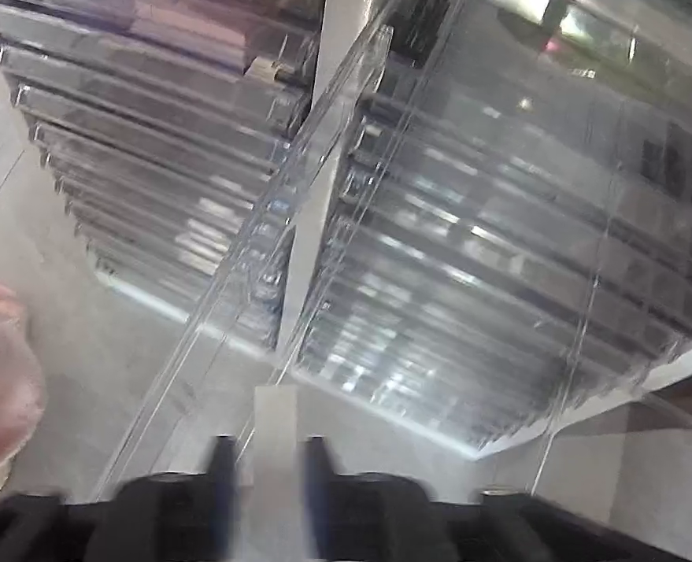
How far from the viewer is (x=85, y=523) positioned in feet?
0.253

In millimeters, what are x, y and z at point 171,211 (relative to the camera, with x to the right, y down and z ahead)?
(-150, -61, 489)

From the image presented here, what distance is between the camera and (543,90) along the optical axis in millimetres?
240

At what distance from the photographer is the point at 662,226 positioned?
0.273 m

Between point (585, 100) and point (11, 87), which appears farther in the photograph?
point (11, 87)

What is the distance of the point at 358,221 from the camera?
392 millimetres

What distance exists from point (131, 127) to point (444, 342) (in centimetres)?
30.6

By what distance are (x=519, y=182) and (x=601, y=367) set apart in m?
0.196

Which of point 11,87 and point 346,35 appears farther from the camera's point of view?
point 11,87

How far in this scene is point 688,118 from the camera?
0.216 m

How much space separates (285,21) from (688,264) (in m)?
0.246

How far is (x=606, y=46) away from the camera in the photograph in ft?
0.665

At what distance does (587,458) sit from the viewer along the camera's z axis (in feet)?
2.440

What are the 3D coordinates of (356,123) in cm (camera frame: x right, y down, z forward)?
(0.7, -8.4, 30.8)

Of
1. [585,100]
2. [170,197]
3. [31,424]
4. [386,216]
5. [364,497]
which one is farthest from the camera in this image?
[31,424]

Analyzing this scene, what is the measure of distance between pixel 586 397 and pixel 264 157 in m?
0.325

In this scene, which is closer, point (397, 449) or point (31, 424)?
point (31, 424)

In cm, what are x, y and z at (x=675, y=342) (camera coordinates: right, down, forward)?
(22.1, 3.8, 34.3)

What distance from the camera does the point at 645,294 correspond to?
32.4cm

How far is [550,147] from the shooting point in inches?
10.47

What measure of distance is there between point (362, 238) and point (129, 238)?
11.50 inches

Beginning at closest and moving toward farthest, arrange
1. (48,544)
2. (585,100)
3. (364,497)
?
(48,544)
(364,497)
(585,100)

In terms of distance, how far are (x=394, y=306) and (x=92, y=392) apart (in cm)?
44.0
